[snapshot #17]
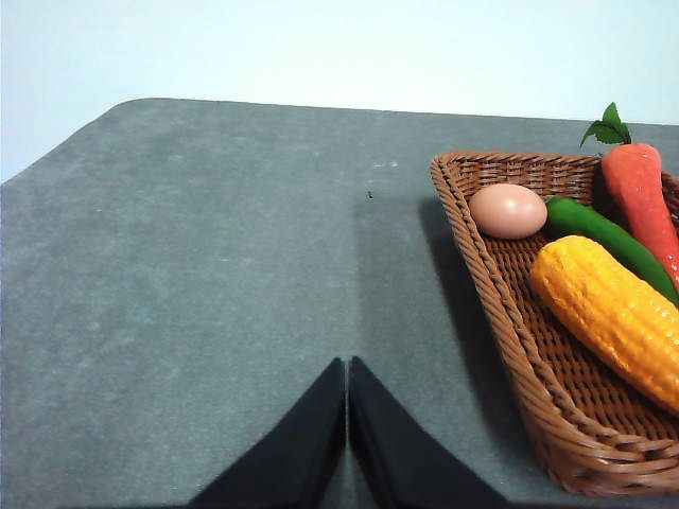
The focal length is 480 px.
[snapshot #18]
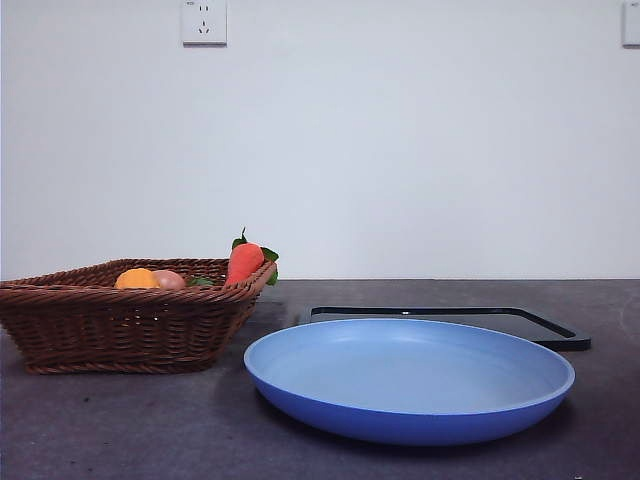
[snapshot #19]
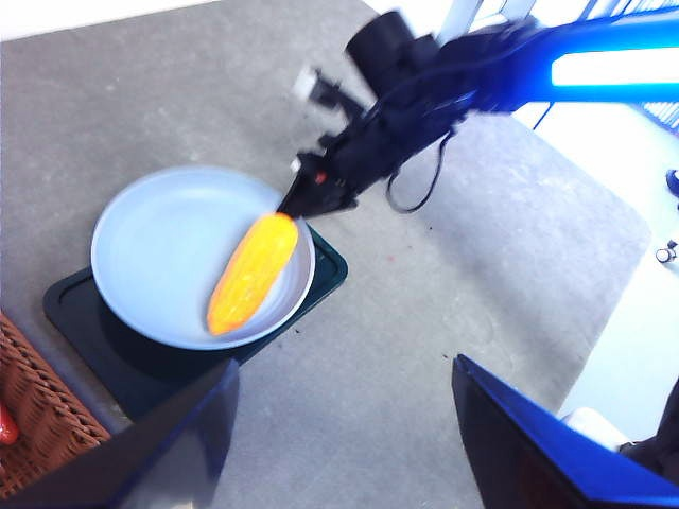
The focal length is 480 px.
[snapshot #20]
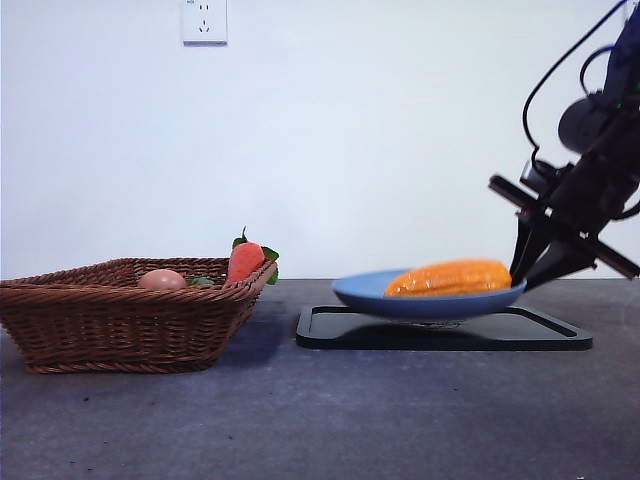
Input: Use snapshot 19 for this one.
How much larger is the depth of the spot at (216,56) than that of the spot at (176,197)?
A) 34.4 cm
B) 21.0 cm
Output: B
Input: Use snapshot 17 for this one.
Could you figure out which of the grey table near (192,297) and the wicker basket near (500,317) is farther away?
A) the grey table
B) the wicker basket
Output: A
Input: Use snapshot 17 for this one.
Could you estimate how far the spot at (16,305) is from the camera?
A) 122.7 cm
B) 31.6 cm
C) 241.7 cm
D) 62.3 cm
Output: B
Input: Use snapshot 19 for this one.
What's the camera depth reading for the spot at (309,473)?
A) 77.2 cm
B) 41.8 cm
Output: B
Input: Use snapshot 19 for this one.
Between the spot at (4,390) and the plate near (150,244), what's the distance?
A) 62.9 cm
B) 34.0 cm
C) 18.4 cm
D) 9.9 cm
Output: C
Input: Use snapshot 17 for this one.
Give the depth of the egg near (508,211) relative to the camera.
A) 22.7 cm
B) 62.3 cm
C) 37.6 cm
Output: C
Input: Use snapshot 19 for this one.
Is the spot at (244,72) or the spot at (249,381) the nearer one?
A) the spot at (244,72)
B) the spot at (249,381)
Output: B
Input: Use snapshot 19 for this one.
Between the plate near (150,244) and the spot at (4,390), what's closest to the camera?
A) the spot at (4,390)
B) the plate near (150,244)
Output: A
